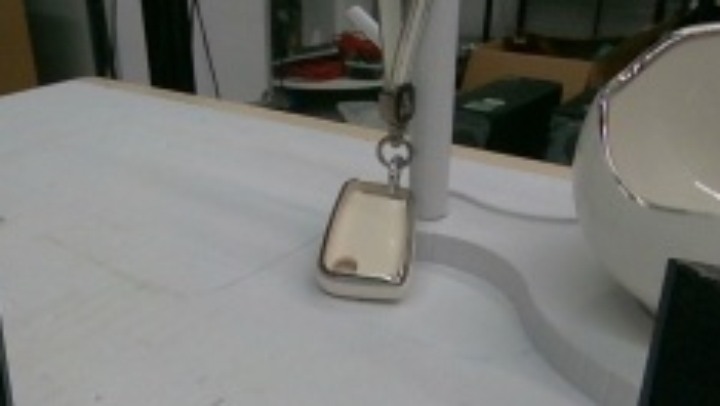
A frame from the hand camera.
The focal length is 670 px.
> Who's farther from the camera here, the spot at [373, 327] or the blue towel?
There isn't a blue towel in this view.
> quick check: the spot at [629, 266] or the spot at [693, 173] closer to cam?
the spot at [629, 266]
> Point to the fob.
[364, 235]
